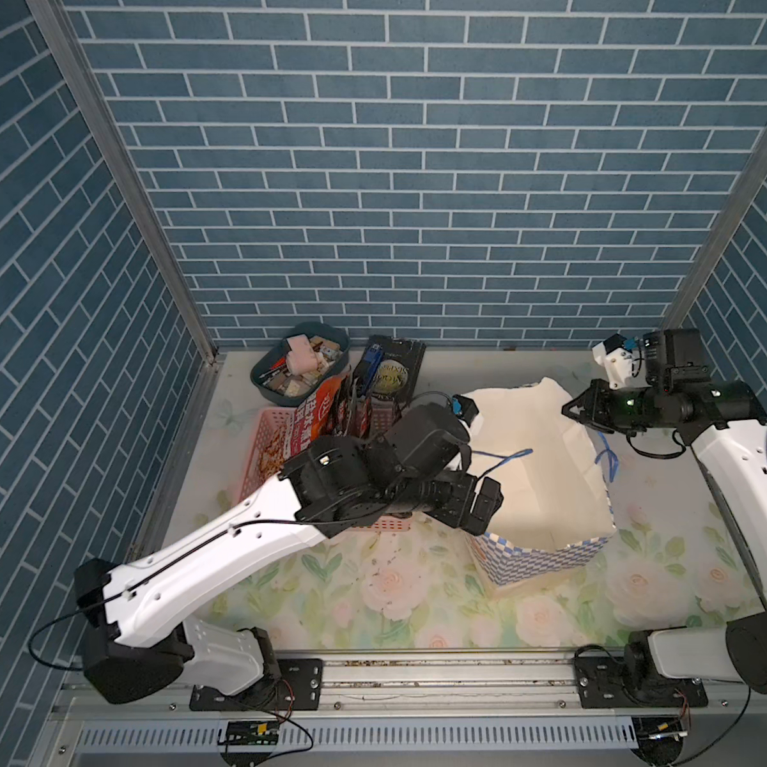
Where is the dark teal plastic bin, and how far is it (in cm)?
(276, 376), 114.3 cm
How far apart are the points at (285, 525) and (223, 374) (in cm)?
88.0
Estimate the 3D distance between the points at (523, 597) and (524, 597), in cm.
0.2
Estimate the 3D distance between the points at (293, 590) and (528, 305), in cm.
83.1
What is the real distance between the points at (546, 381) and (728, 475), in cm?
33.3
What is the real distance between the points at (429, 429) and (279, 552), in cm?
17.3
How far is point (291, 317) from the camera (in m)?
1.213
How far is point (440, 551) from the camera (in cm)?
89.2
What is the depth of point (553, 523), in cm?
90.7
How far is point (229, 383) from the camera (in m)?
1.181
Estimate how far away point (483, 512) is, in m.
0.547
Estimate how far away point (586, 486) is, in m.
0.726
